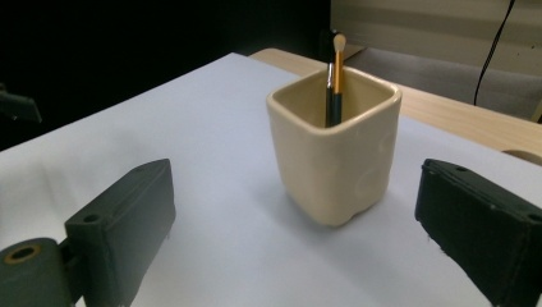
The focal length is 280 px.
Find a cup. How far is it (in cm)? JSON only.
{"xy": [334, 160], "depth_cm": 19.0}
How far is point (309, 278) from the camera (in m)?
0.22
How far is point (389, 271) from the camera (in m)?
0.21
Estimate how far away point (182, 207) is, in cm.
29.7
